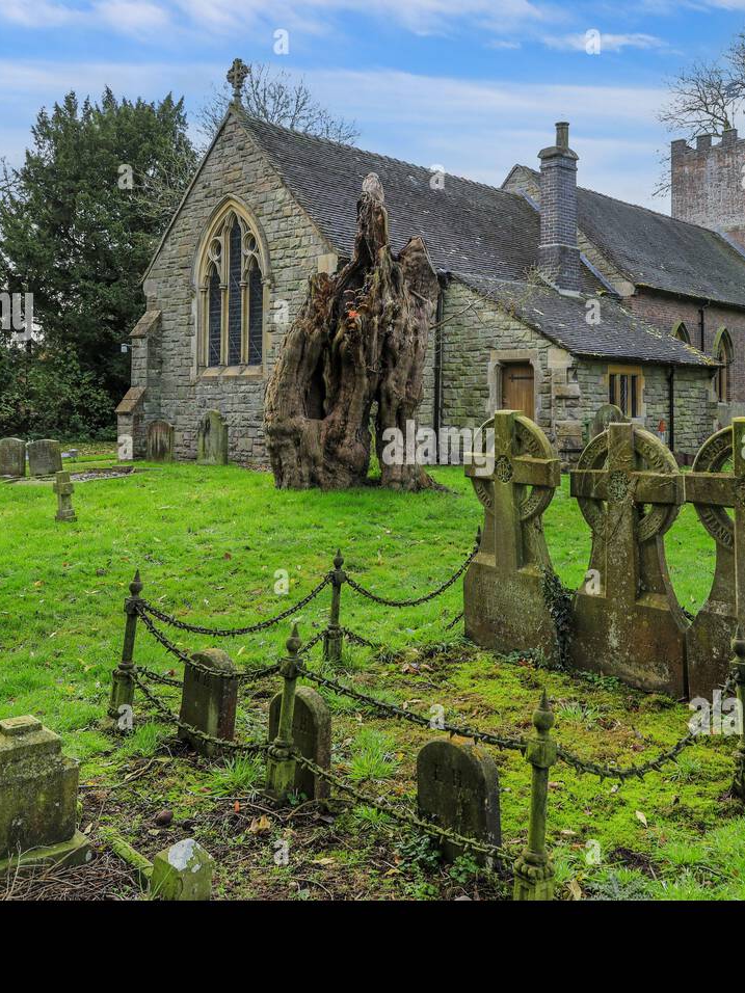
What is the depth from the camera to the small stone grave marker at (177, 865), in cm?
330.1
